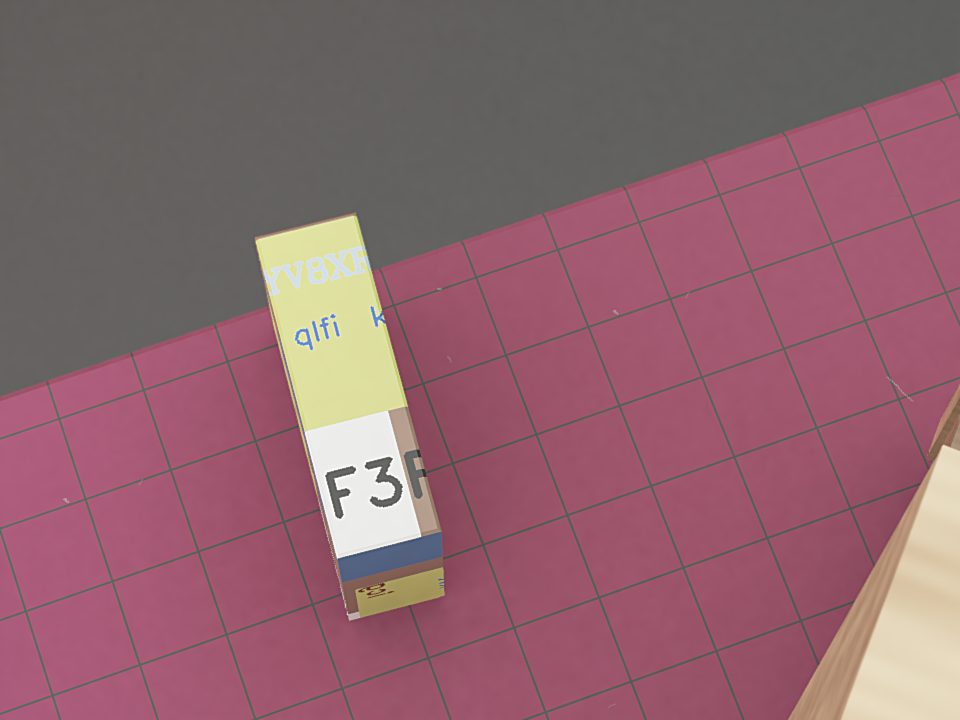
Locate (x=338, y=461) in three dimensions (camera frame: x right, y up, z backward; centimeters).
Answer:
(-3.5, -2.5, -68.9)

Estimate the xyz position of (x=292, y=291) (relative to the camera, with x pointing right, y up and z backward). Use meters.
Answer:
(-0.048, 0.017, -0.703)

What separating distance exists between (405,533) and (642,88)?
1.163m

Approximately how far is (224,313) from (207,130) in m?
0.127

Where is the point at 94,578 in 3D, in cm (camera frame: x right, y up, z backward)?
(-10.5, -5.9, -75.1)

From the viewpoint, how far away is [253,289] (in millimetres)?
1773

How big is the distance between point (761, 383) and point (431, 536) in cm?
12.8

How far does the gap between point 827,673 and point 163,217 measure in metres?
1.447

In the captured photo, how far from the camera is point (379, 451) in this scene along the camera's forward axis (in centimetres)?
69.0

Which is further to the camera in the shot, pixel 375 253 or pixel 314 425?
pixel 375 253

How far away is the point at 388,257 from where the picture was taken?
1780 mm

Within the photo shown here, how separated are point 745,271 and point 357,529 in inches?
6.19

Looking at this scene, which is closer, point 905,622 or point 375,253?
point 905,622

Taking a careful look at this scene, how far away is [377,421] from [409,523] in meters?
0.028

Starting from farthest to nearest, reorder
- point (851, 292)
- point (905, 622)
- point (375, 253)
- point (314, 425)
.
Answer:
point (375, 253) > point (851, 292) > point (314, 425) > point (905, 622)

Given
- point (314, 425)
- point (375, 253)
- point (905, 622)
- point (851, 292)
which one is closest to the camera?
point (905, 622)

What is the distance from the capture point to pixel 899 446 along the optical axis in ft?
2.505

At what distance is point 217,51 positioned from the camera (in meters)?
1.826

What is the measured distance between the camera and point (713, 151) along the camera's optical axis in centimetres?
180.4

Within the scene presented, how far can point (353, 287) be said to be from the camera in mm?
704

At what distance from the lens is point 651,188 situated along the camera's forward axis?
0.788 m

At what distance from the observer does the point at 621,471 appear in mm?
761

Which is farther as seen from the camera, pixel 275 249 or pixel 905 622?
pixel 275 249
